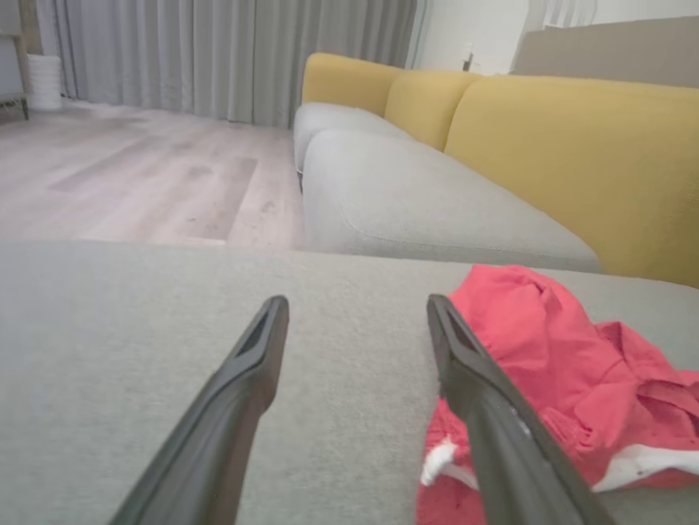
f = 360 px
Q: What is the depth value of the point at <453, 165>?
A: Around 113cm.
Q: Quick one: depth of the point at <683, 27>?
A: Around 90cm.
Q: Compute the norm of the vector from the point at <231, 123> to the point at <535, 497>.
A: Around 355cm.
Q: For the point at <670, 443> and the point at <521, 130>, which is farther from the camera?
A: The point at <521, 130>.
